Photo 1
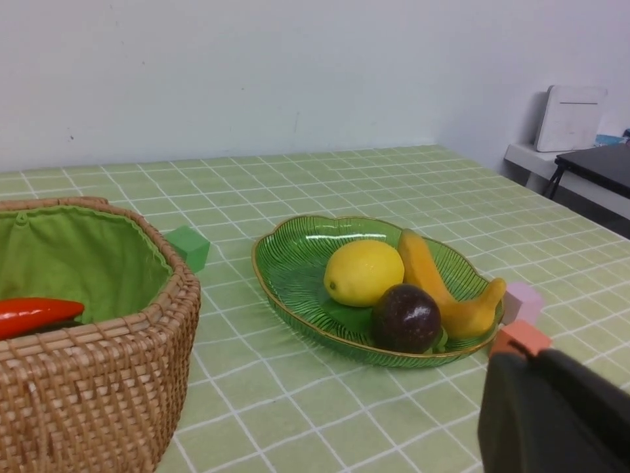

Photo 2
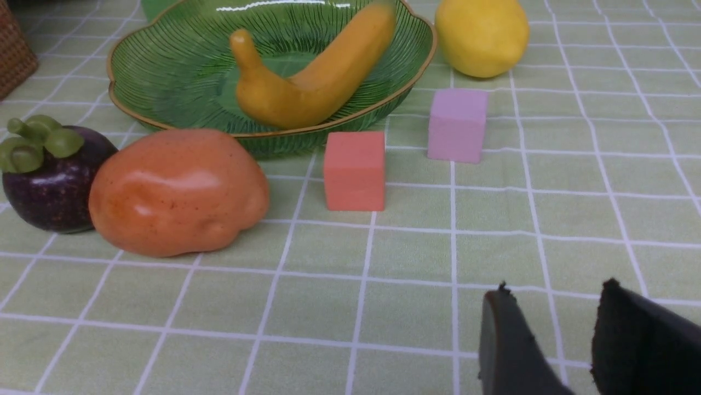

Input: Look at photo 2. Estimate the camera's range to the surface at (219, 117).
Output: It's roughly 38.1 cm from the lens.
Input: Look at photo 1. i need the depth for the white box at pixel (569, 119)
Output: About 132.1 cm from the camera.
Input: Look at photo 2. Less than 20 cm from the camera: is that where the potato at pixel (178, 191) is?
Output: No.
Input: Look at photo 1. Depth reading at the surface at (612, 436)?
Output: 8.9 cm, roughly.
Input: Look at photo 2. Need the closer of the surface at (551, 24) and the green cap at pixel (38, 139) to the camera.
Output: The green cap at pixel (38, 139), by the look of it.
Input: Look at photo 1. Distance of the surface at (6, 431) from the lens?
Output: The surface at (6, 431) sits about 27.7 cm away.
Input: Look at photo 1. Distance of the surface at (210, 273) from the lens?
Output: Close to 57.3 cm.
